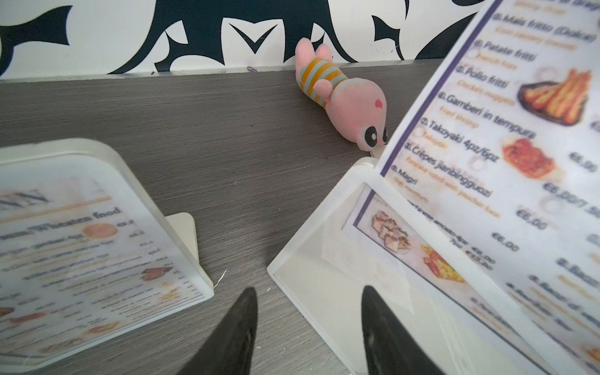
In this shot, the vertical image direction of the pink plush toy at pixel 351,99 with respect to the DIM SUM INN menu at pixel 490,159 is up.
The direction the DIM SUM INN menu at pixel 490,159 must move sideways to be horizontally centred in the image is left.
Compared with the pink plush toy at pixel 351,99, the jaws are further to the left in the image.
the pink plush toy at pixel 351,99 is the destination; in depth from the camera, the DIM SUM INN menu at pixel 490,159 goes farther
